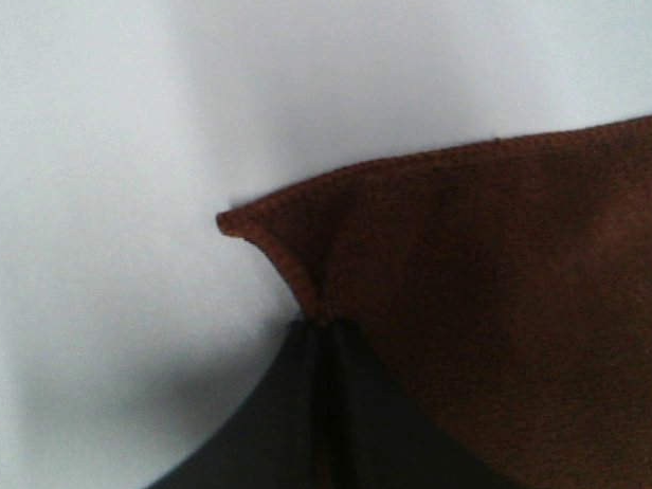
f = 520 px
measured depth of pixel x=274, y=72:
0.13 m.
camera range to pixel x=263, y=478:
0.06 m.
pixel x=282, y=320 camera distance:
0.13 m.
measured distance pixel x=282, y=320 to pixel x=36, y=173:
0.07 m.
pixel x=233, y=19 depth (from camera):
0.13 m.
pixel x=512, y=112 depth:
0.13 m.
